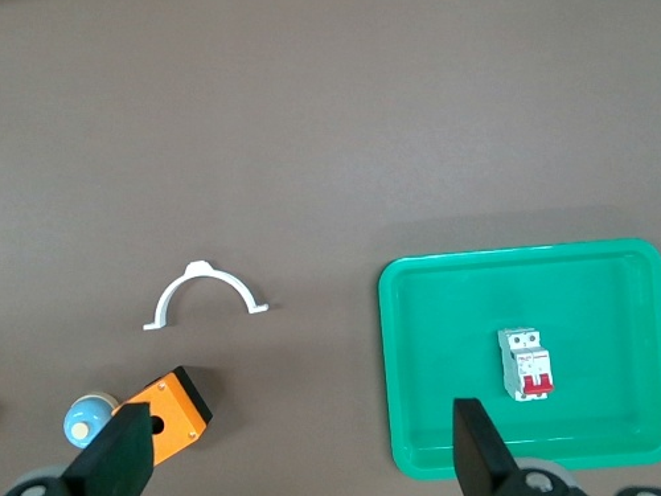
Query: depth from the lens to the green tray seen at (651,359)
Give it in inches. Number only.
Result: 23.7
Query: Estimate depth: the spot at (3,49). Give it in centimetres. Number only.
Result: 63.1
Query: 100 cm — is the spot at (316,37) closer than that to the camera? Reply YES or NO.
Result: YES
